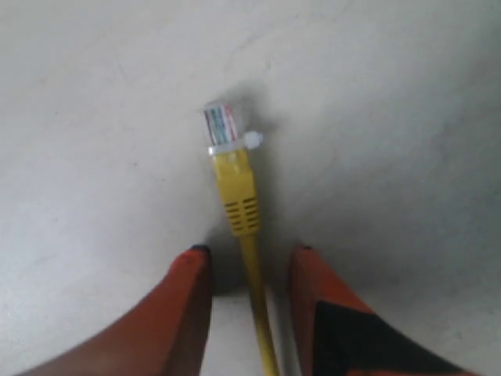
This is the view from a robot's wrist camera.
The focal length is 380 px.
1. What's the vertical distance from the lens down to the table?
117 mm
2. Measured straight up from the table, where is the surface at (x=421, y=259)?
0 mm
